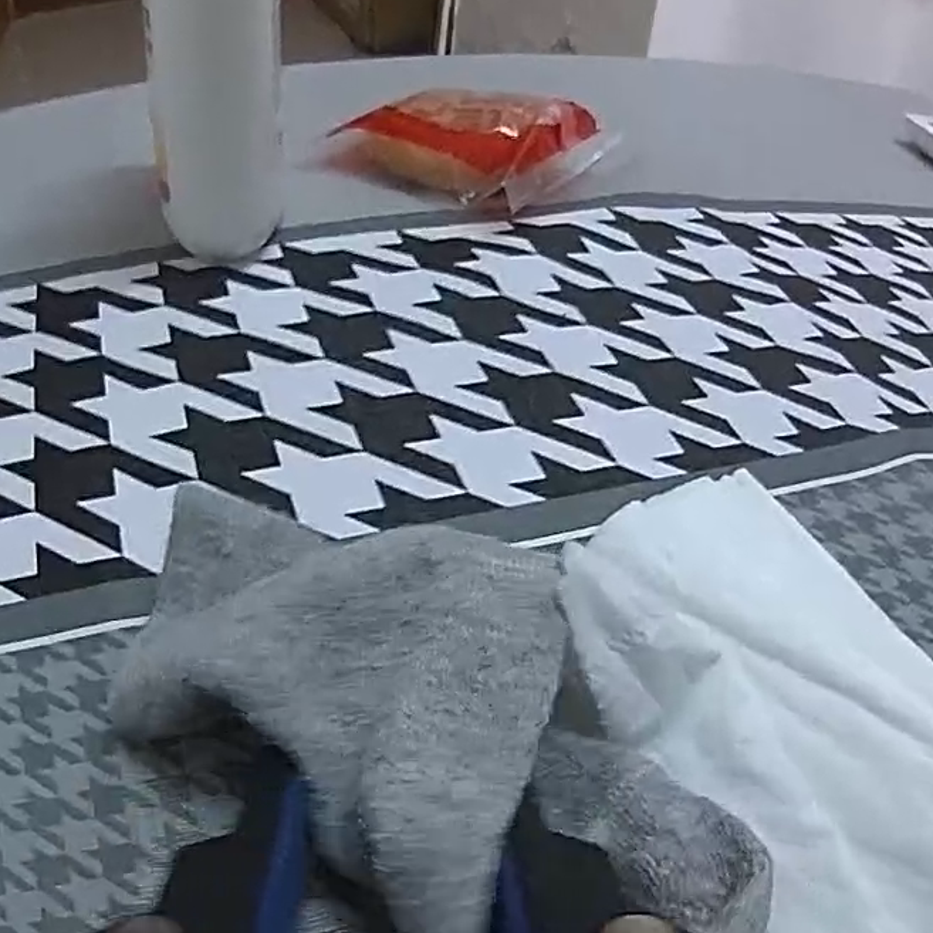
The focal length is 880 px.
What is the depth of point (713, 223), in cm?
27.1
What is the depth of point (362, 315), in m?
0.22
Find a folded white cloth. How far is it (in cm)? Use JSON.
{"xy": [791, 720], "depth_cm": 13.3}
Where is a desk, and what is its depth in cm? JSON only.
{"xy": [666, 381], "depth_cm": 21.3}
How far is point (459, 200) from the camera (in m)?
0.27
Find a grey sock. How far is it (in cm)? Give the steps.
Position in the image: (381, 692)
Edges: (335, 869), (564, 611)
Size in the image = √((564 − 335)² + (869 − 611)²) = 345 px
True size ≈ 4.8 cm
Depth = focal length × true size ÷ size in the image = 880 × 4.8 ÷ 345 = 12.2 cm
